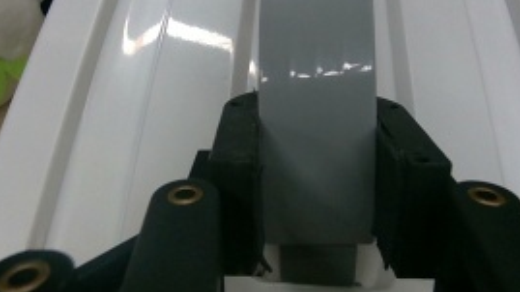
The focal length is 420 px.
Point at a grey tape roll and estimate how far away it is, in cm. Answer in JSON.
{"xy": [317, 86], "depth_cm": 9.5}
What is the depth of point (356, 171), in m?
0.094
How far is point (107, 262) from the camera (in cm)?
6.4
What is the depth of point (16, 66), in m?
0.222
